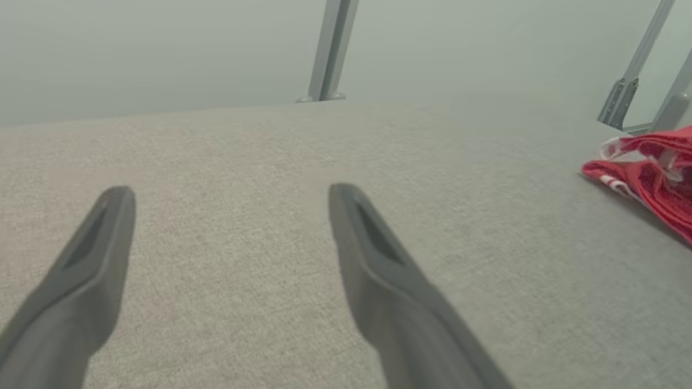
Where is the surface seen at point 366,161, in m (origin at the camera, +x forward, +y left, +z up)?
(0.351, -0.014, 0.024)

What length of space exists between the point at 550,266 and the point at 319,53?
596 mm

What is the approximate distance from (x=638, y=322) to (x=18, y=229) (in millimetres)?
307

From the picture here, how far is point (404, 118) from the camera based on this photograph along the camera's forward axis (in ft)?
1.510

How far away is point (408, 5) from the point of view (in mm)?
867

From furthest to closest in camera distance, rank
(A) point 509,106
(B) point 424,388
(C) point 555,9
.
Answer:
(C) point 555,9 → (A) point 509,106 → (B) point 424,388

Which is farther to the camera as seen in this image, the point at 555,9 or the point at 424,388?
the point at 555,9

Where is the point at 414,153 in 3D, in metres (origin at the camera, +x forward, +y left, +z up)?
(0.384, -0.050, 0.032)

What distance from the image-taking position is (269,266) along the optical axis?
0.751 ft

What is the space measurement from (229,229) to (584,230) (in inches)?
8.93

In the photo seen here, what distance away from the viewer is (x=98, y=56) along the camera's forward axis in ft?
1.906

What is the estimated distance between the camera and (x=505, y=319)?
246mm

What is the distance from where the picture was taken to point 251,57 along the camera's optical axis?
0.727 meters

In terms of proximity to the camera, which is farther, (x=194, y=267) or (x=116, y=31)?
(x=116, y=31)

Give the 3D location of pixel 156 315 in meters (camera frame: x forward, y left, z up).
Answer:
(0.187, 0.075, -0.049)

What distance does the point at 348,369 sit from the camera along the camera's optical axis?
195mm

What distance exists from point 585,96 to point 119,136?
1.311m

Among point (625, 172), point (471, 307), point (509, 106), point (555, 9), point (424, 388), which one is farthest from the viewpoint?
point (555, 9)

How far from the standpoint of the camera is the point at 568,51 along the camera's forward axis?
121.2cm

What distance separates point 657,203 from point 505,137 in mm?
131

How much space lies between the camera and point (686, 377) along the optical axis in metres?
0.256

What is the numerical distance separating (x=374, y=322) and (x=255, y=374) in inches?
4.41

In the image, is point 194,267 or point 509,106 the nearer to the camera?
point 194,267
